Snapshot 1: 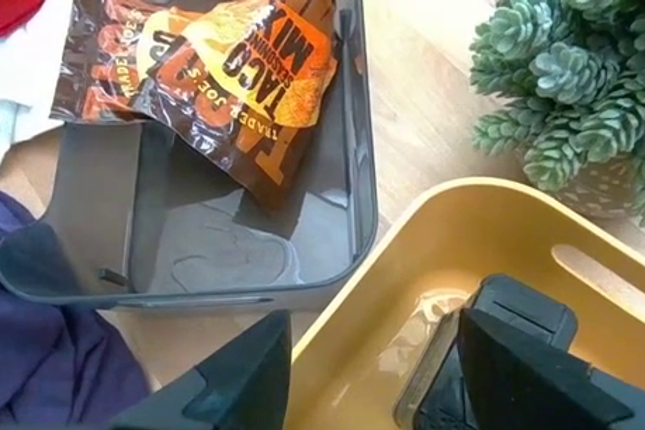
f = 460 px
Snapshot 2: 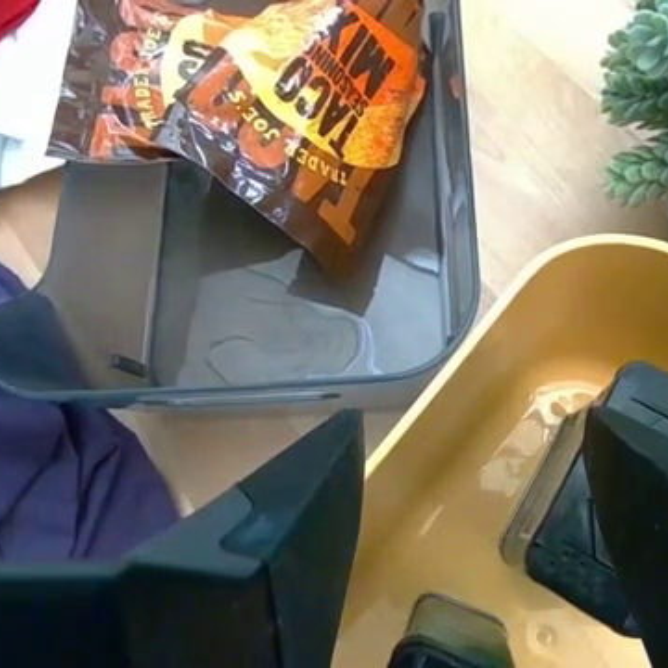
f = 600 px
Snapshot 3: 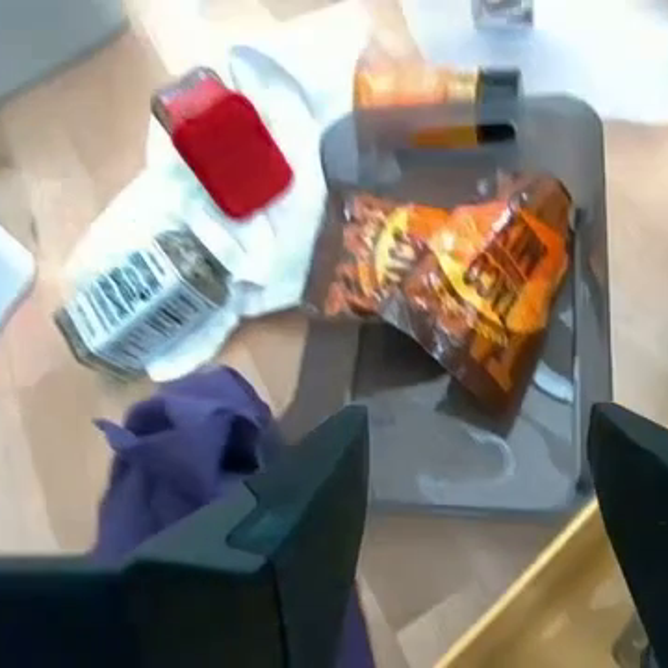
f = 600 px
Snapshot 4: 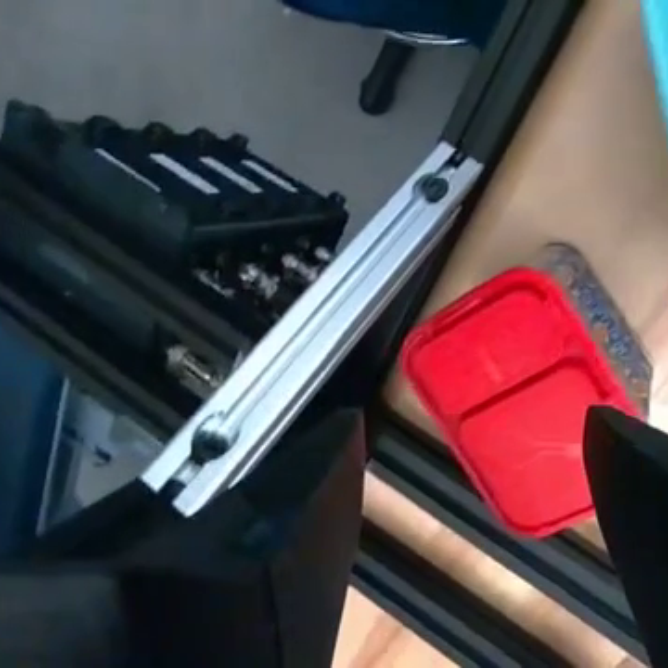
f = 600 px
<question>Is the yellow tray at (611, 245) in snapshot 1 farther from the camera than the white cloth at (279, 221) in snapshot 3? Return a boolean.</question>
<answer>false</answer>
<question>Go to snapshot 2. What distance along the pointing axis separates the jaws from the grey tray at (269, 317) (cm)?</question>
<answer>13.8 centimeters</answer>
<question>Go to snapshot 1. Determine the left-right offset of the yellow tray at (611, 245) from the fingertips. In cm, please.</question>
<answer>right: 8.3 centimeters</answer>
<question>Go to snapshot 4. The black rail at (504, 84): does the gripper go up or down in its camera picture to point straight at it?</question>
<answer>up</answer>
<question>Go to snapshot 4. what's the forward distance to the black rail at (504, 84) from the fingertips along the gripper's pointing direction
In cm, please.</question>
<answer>14.1 centimeters</answer>
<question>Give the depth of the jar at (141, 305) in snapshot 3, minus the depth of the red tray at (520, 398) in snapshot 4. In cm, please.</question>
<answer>17.7 centimeters</answer>
